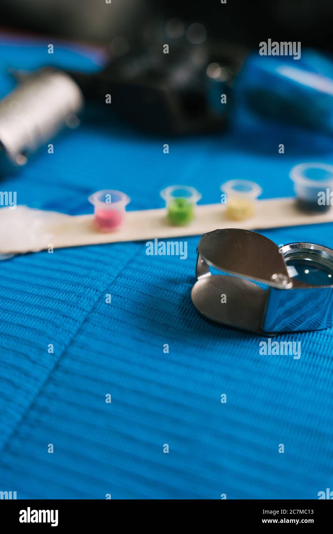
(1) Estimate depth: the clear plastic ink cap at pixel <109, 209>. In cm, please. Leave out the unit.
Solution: 23.7
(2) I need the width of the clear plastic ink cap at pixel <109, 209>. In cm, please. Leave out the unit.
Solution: 1.3
